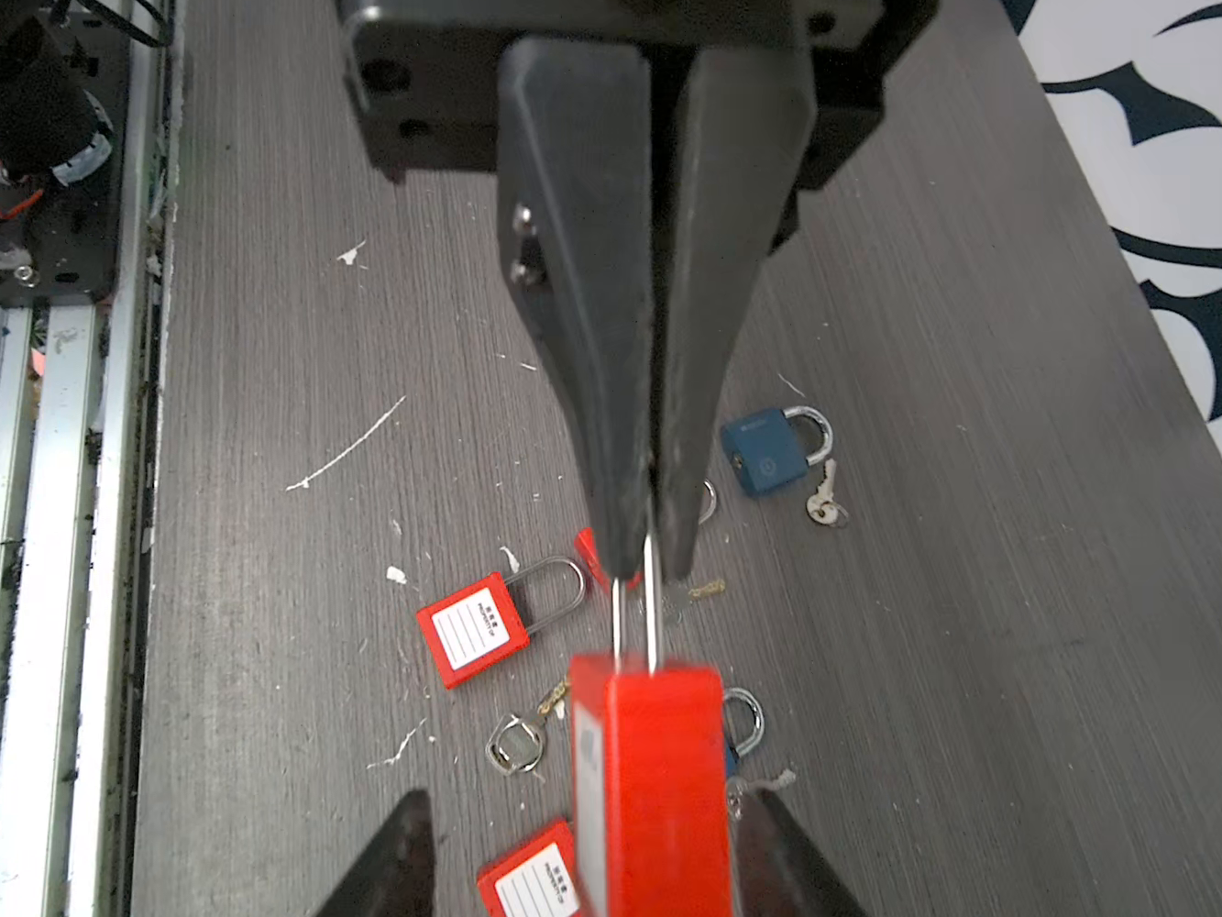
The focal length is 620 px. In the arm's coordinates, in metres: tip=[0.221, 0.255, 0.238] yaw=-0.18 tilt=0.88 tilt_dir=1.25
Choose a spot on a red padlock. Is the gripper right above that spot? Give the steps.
Red padlock: pixel (658, 817)
Where the gripper would land: (582, 815)
Error right in the image ≈ 0.011 m
Error up in the image ≈ -0.001 m
Image right, in the arm's axes = (cos(yaw), sin(yaw)) = (cos(-0.18), sin(-0.18)) = (0.984, -0.179)
Image up, in the arm's axes = (-sin(yaw), cos(yaw)) = (0.179, 0.984)
Move = error right × image right + error up × image up = 0.011 × (0.984, -0.179) + (-0.001) × (0.179, 0.984) = (0.011, -0.003) m
Goal = tip + move = (0.221, 0.255) + (0.011, -0.003) = (0.232, 0.252) m
Distance to move = √(0.011² + (-0.003)²) = 0.011 m
Lined up (within 0.02 m)? 0.011 < 0.02, so yes
